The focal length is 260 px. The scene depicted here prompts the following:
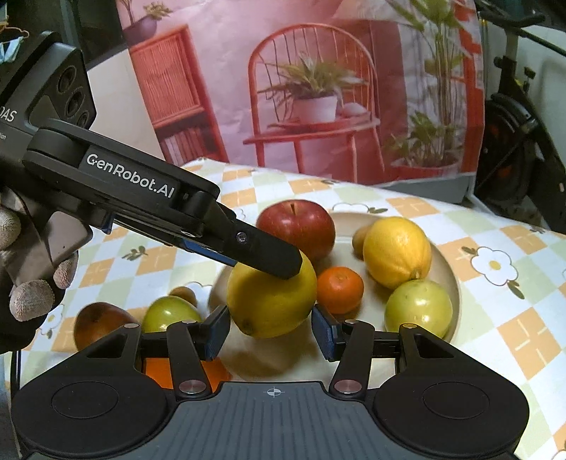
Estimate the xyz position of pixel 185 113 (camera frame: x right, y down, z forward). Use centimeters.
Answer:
(-27.6, -42.6, 72.6)

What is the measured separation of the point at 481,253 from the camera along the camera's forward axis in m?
0.209

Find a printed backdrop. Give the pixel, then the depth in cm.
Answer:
(318, 88), 70.8 cm

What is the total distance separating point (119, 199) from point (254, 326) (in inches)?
3.62

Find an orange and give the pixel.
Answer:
(159, 373)

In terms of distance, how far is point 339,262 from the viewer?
0.237 m

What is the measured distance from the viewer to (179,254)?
311mm

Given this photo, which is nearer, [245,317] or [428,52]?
[245,317]

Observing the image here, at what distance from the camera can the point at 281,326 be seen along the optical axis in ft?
0.440

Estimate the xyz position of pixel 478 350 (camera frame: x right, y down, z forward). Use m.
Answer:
(0.151, 0.075, 0.139)

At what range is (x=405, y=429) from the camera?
3.8 cm

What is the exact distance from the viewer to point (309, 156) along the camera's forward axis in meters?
0.850

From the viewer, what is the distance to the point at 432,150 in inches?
32.78

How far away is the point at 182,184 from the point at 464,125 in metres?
1.129

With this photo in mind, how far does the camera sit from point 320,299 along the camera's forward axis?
0.190m

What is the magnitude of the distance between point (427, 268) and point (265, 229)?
0.133 metres

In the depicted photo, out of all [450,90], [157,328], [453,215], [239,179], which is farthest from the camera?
[450,90]

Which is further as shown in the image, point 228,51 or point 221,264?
point 228,51

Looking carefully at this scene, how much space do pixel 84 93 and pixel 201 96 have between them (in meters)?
0.699
